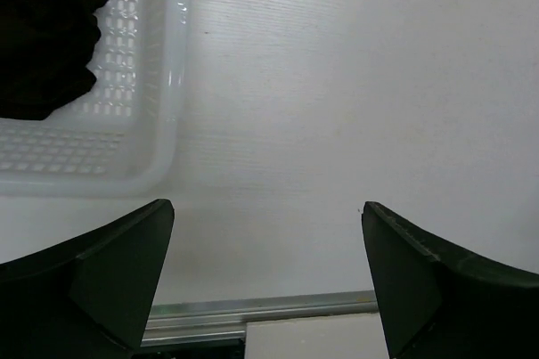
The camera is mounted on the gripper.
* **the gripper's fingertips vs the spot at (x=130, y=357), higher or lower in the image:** higher
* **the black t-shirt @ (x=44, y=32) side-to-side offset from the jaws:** left 176 millimetres
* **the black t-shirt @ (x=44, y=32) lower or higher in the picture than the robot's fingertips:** higher
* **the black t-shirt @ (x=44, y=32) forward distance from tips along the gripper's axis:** 166 millimetres
